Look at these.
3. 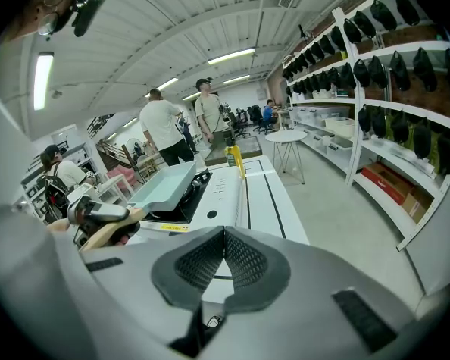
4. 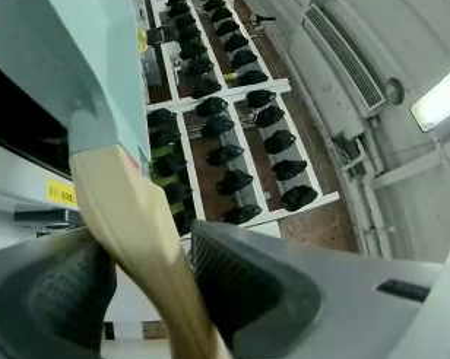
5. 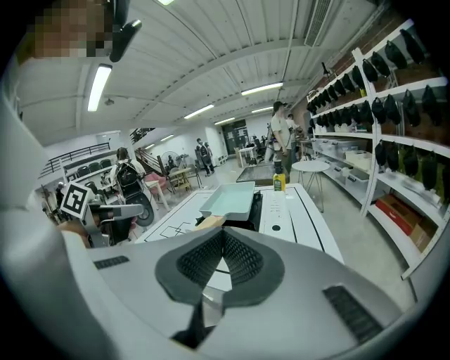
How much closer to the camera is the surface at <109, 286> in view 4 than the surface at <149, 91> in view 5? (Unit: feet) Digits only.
6.0

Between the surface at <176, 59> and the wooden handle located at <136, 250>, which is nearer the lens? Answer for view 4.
wooden handle located at <136, 250>

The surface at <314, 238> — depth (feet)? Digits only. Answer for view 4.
7.6

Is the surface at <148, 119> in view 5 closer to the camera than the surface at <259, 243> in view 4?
No

